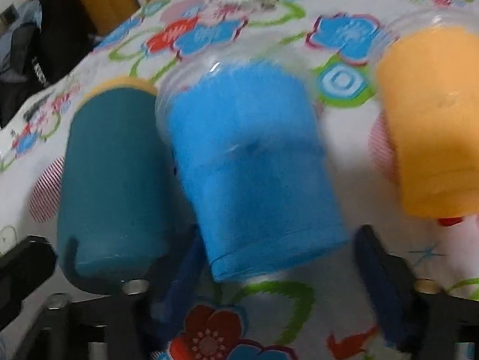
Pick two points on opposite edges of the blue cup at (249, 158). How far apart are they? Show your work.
True span ≈ 5.7 cm
Edges: (178, 178), (322, 139)
Span in the image = √((322 - 178)² + (178 - 139)²) = 149 px
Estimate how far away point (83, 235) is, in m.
0.092
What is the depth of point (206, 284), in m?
0.124
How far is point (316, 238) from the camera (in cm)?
8.8
